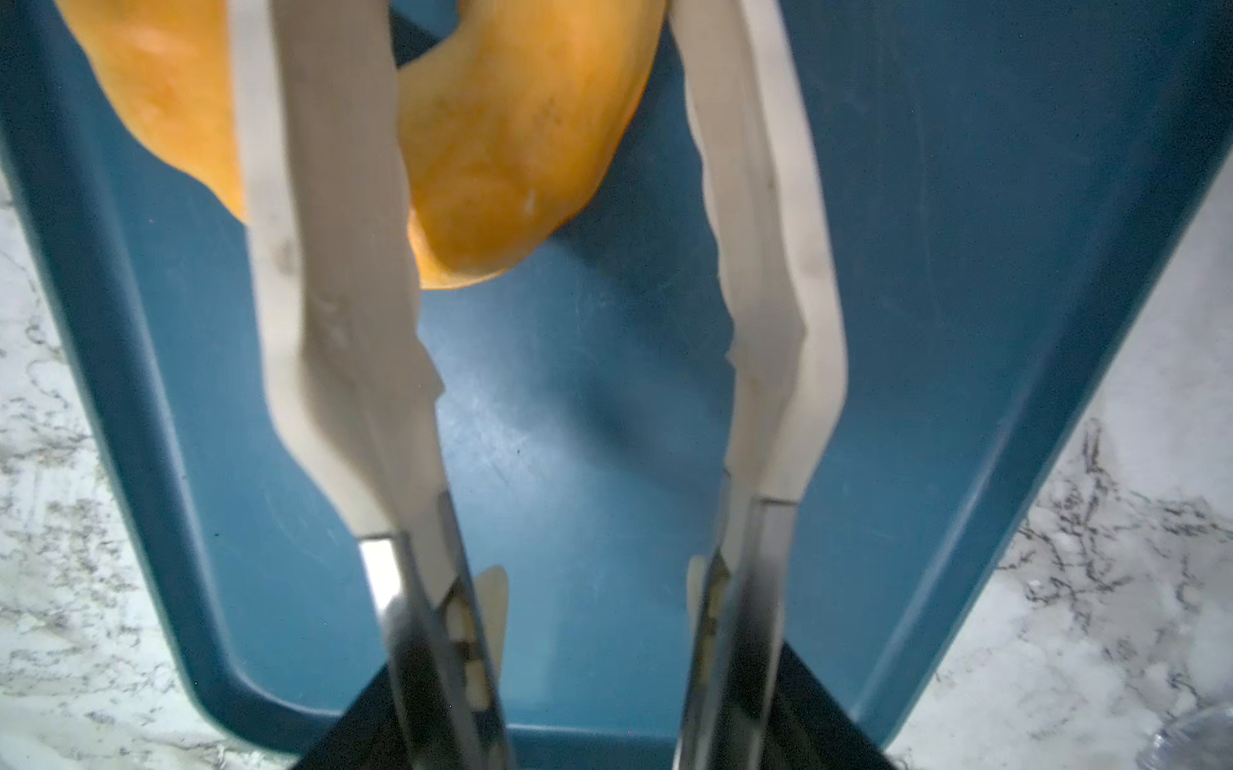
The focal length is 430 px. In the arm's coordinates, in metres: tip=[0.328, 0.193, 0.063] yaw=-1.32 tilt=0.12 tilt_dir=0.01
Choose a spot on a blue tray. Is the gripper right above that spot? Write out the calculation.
Blue tray: pixel (1021, 132)
Where the gripper would land: (589, 491)
Error right in the picture: about 0.102 m
Error up in the picture: about 0.094 m
Picture right, in the arm's axes = (cos(yaw), sin(yaw)) = (cos(-1.32), sin(-1.32)) = (0.248, -0.969)
Picture up, in the arm's axes = (-sin(yaw), cos(yaw)) = (0.969, 0.248)
Move = error right * picture right + error up * picture up = 0.102 * (0.248, -0.969) + 0.094 * (0.969, 0.248) = (0.116, -0.076) m
Target = tip + move = (0.328, 0.193) + (0.116, -0.076) = (0.444, 0.117) m
Distance to move = sqrt(0.116^2 + (-0.076)^2) = 0.139 m
Lined up (within 0.02 m)? 0.139 >= 0.02, so no
